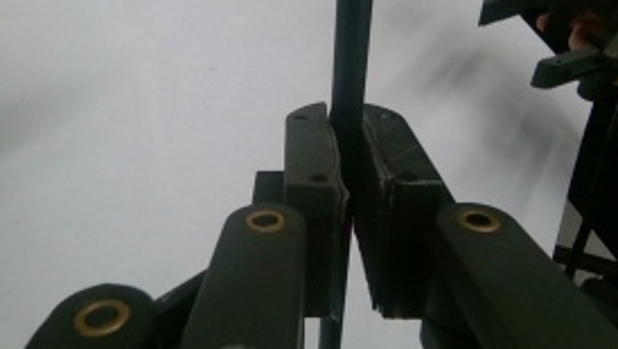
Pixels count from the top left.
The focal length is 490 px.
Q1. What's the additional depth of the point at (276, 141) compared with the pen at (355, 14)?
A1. It's 7.4 inches deeper.

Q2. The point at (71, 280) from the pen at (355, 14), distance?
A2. Approximately 6.1 inches.

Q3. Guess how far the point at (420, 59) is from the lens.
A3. It's about 15.9 inches away.

